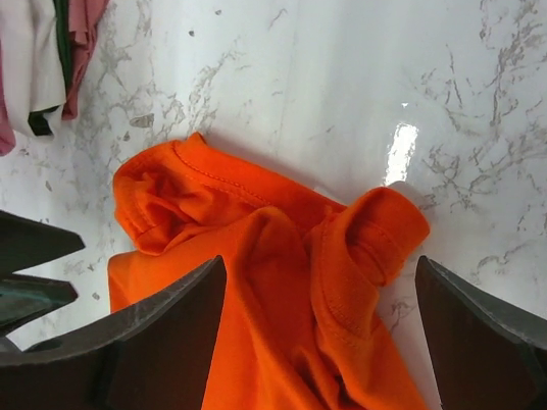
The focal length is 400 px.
How far away from the fingertips is the orange cloth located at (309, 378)? -> 49 millimeters
